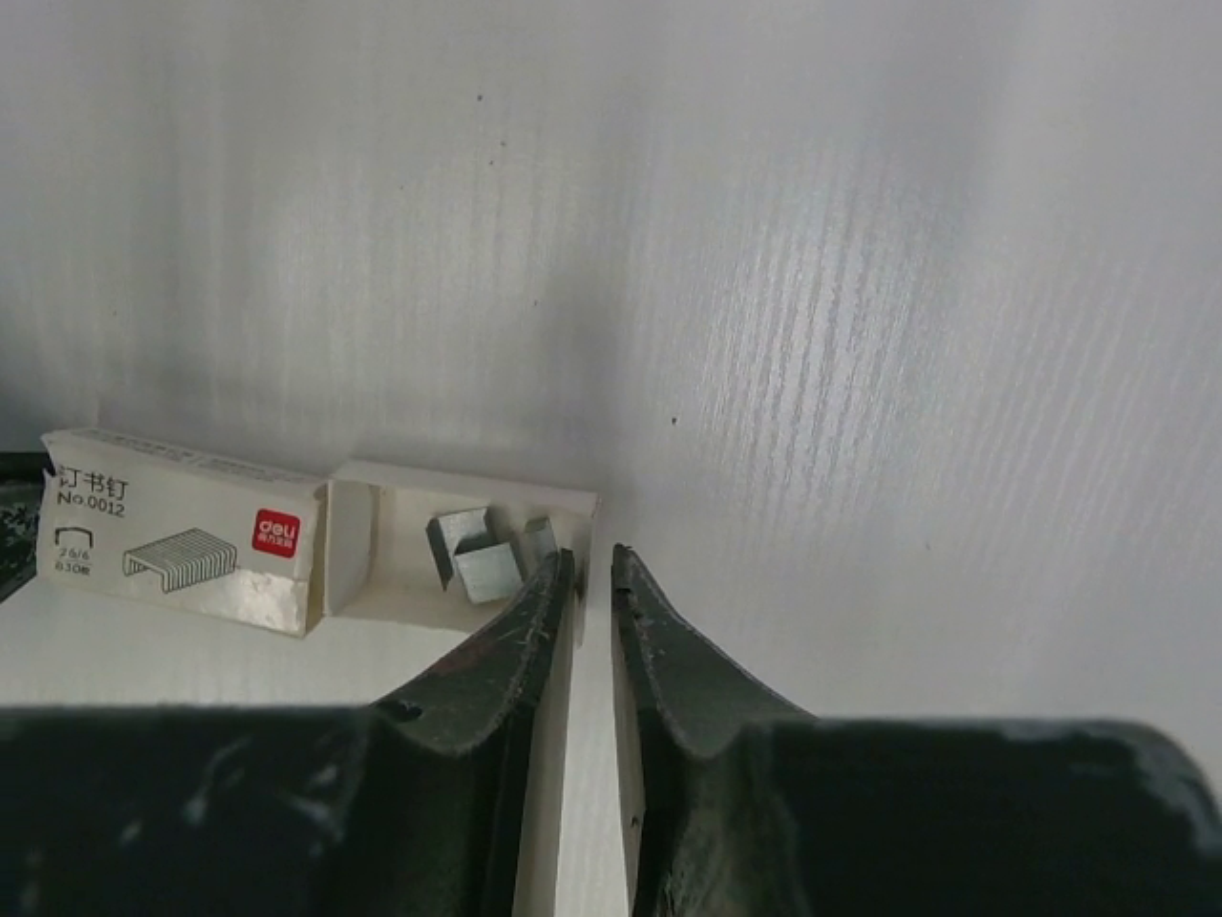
How far into the scene is the box near (149, 520), counting from the camera? In cm, please.
approximately 14.3 cm
What's the box near (149, 520)'s width? In cm, please.
approximately 3.1 cm
Give me the longest visible dimension of the box near (149, 520). In cm, please.
approximately 5.2 cm
